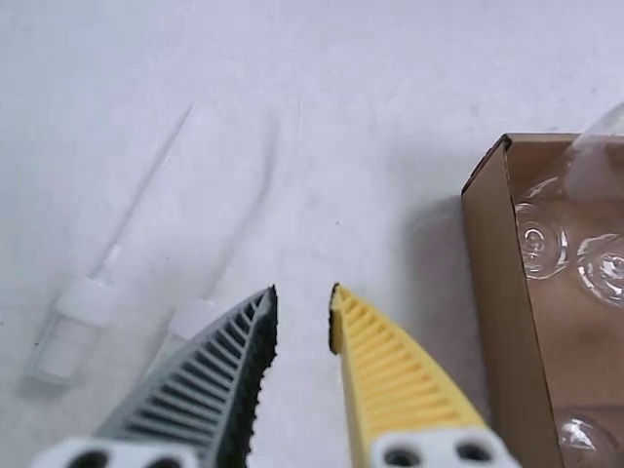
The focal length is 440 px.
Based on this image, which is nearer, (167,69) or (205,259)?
(205,259)

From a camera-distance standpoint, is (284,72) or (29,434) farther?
(284,72)

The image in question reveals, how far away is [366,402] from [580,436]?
151 millimetres

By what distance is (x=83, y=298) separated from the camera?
0.18 meters

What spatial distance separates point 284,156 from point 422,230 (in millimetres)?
83

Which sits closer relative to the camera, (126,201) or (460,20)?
(126,201)

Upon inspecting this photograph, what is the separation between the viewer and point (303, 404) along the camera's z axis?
0.19m

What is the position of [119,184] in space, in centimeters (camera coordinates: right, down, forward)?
(-9.8, -2.6, 22.4)

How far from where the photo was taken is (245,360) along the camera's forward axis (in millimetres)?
100

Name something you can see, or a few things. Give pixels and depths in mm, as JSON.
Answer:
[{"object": "box", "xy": [493, 272], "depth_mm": 189}]

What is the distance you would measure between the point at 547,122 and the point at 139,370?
0.25 m

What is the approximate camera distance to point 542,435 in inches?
5.79

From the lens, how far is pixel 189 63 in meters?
0.26

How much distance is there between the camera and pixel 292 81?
0.846 ft

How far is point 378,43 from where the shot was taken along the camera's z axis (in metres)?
0.27

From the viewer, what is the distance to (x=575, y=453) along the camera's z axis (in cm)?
18.4

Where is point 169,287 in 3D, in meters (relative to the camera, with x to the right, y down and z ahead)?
(-0.066, 0.024, 0.204)

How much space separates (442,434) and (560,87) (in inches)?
10.12
